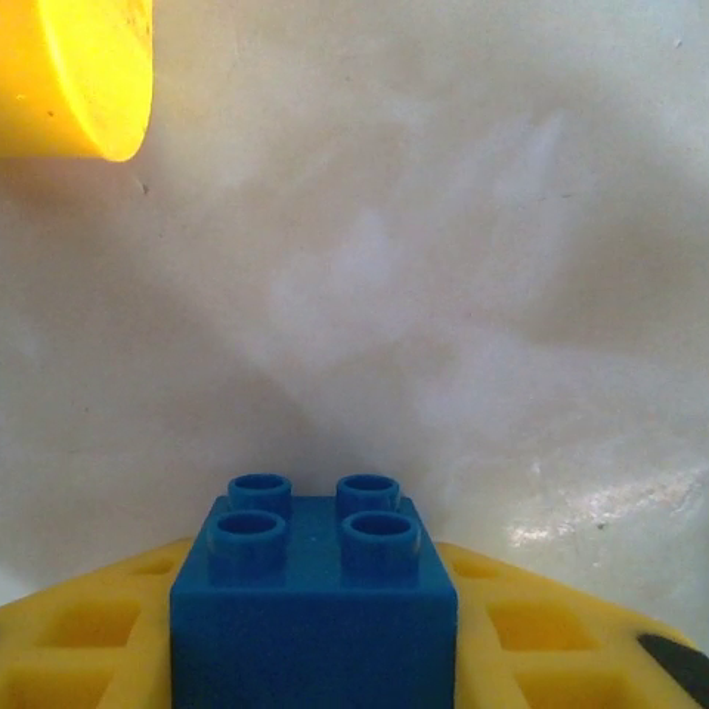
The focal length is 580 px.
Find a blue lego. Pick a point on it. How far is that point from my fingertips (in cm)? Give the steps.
Where the fingertips would meet: at (312, 571), depth ≈ 9.4 cm
Blue lego: at (312, 601), depth ≈ 6.4 cm
Ahead = object depth - fingertip depth = 6.4 - 9.4 = -3.0 cm
Right of the fingertips ≈ 0.0 cm
Down from the fingertips ≈ -0.7 cm
Straight-line distance = √(ahead² + right² + down²) = √((-3.0)² + 0.0² + (-0.7)²) = 3.1 cm
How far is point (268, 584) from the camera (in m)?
0.07
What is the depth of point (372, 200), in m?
0.09
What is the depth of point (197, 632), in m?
0.07
